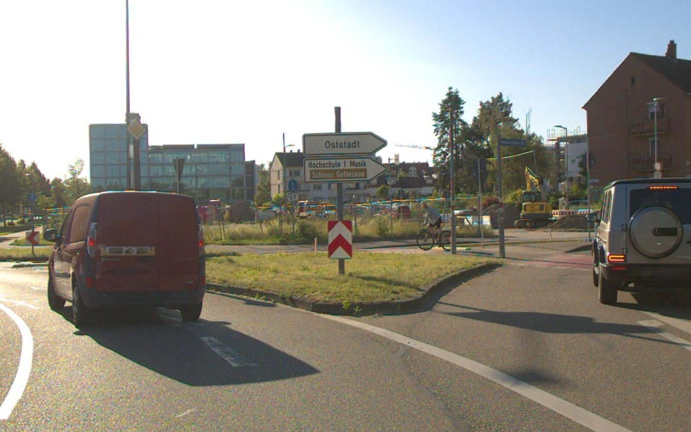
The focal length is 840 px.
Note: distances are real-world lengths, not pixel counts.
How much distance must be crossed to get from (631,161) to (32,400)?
6708cm

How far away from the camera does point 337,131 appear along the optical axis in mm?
19480

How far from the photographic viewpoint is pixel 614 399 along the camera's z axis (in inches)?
260

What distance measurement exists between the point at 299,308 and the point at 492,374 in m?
5.84

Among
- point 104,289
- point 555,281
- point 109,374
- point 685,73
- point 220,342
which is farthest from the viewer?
point 685,73

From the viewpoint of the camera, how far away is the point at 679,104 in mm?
65895

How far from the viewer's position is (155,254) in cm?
1094

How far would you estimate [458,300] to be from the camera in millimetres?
13736

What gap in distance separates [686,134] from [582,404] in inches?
2552

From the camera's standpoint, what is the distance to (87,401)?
6.73 metres

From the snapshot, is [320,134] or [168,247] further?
[320,134]

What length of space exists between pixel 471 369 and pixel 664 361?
78.0 inches

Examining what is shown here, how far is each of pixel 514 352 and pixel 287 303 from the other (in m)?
5.87

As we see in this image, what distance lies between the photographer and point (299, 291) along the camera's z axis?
559 inches

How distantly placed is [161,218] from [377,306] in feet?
12.0

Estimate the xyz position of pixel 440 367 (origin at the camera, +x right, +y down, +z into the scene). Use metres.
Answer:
(0.90, 1.38, 7.98)

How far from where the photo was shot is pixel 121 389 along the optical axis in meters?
7.04

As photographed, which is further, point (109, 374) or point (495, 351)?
point (495, 351)

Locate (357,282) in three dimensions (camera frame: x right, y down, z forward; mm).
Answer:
(208, 1115, 14795)

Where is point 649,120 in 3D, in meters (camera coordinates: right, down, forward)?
(24.39, -7.26, 66.90)

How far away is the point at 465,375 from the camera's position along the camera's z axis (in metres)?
7.67

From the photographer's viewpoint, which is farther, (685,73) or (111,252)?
(685,73)

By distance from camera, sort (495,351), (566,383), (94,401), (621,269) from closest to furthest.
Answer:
(94,401) → (566,383) → (495,351) → (621,269)
